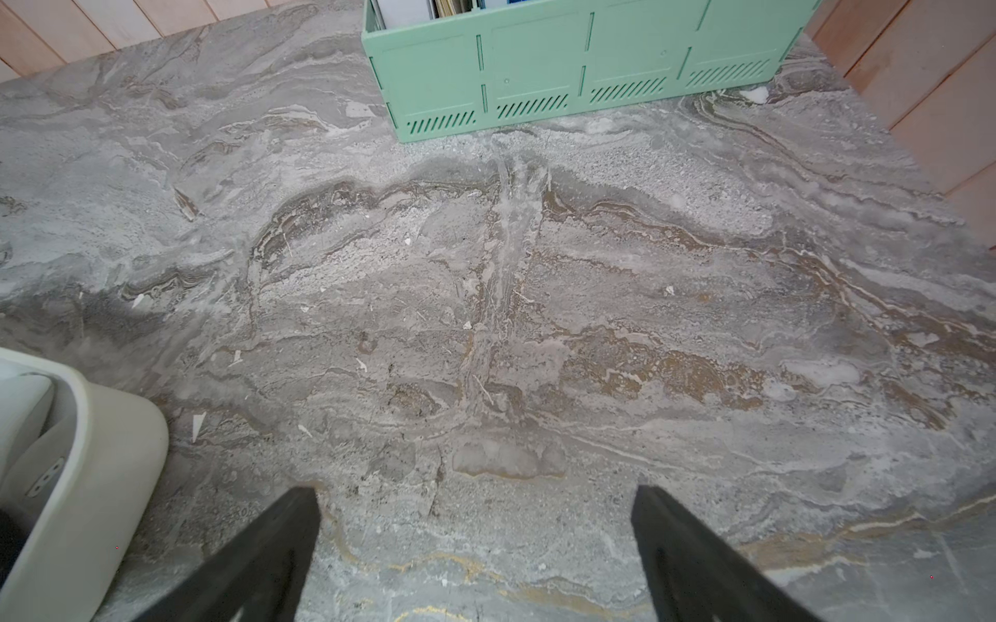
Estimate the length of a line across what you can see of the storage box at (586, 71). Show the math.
Real size ~ 33.1 cm
Edge pixels: (373, 71), (776, 71)
Size in the image = 776 - 373 = 403 px
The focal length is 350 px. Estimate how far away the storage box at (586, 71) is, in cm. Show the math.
Depth = focal length * real size / size in the image = 350 * 33.1 / 403 = 28.7 cm
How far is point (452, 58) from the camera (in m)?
0.262
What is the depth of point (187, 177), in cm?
35.0
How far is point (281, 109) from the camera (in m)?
0.368
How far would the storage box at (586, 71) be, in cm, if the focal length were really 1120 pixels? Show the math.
Depth = focal length * real size / size in the image = 1120 * 33.1 / 403 = 92.0 cm
